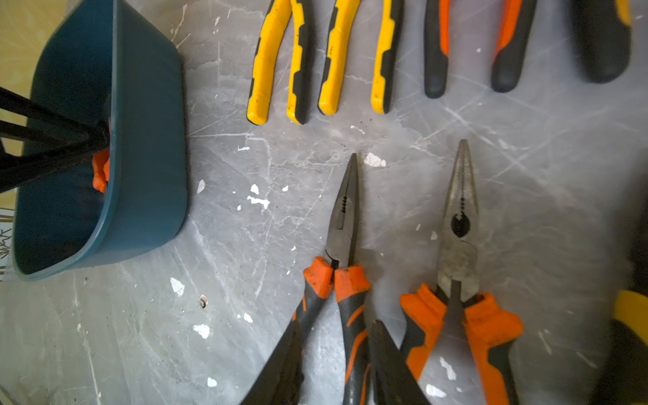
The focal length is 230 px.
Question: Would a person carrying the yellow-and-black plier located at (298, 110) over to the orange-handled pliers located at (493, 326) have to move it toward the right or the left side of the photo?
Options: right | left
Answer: right

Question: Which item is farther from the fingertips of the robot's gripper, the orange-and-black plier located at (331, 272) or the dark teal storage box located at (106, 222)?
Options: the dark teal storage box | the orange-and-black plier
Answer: the dark teal storage box

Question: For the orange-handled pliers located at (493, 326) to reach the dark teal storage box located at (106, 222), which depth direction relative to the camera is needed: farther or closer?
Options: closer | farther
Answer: farther

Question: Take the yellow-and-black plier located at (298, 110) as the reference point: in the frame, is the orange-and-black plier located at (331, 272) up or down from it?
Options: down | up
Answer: down

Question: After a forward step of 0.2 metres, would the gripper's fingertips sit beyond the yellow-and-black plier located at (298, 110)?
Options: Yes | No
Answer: Yes

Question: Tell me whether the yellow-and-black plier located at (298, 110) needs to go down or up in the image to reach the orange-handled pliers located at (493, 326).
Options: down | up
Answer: down

